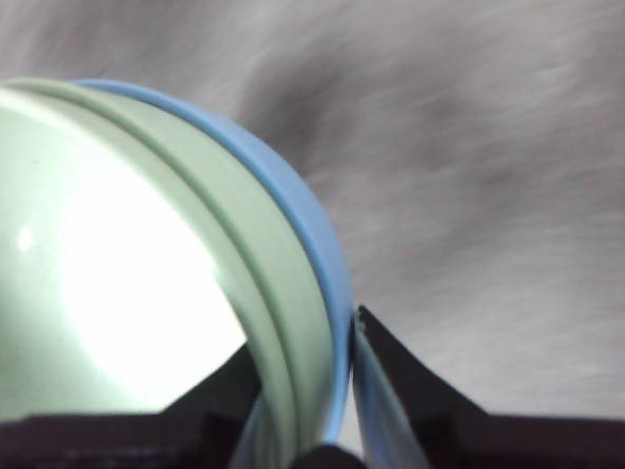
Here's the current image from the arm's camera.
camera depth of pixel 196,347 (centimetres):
15.4
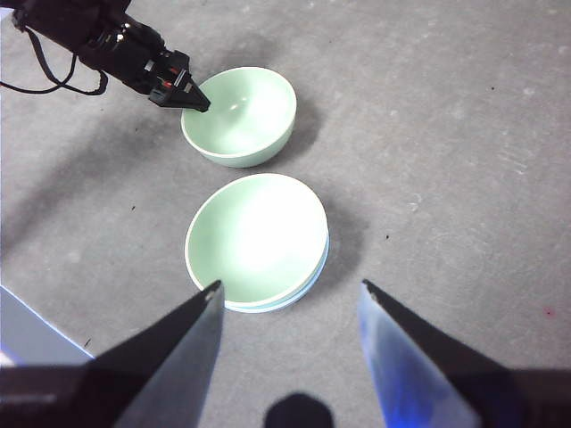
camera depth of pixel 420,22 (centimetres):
56.1
